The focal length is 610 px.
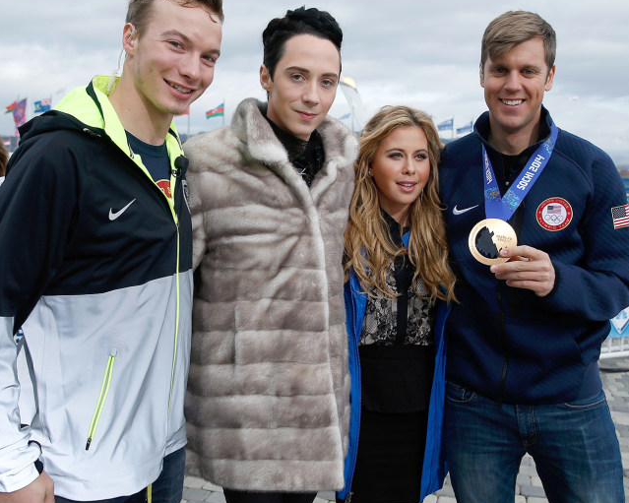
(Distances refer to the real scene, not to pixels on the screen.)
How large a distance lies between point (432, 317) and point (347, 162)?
0.77 m

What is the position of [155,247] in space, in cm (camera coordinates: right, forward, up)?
(-49, 188, 1)

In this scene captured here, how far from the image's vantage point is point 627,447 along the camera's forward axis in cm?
497

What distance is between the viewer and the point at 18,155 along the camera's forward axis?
1.68 metres

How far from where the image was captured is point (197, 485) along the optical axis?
4241 mm

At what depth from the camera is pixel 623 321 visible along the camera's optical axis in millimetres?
7114

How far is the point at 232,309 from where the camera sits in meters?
2.15

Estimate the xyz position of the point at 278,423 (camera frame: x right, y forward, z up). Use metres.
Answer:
(-0.13, 2.18, -0.62)

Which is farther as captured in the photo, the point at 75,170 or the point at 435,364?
the point at 435,364

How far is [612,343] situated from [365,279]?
19.9 ft

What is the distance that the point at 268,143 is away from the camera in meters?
2.19

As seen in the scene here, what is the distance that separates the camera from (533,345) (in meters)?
2.36

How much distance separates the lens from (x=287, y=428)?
2185 mm

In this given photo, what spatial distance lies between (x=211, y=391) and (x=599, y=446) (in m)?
1.49

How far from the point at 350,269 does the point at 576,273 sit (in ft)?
2.85

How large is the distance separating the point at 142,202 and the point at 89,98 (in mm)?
350

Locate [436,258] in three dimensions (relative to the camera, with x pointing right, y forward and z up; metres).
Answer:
(0.51, 2.56, -0.03)

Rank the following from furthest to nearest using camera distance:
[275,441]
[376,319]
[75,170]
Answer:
1. [376,319]
2. [275,441]
3. [75,170]

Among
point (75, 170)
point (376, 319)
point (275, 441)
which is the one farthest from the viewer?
point (376, 319)

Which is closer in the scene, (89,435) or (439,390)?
(89,435)

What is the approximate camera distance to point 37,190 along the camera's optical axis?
5.26ft

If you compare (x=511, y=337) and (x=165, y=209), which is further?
(x=511, y=337)

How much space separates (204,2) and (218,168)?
0.55 metres
